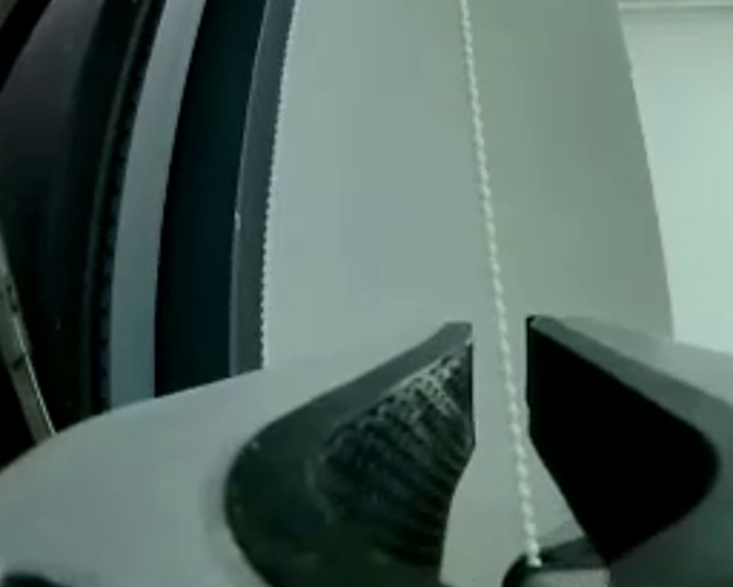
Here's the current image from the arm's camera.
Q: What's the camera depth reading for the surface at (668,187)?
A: 1425 millimetres
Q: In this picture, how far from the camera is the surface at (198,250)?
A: 244 millimetres
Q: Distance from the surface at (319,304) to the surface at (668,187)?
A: 1724 millimetres
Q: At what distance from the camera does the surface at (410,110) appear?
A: 238 millimetres
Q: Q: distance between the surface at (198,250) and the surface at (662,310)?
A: 247 millimetres
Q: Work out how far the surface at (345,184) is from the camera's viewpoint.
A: 253 millimetres
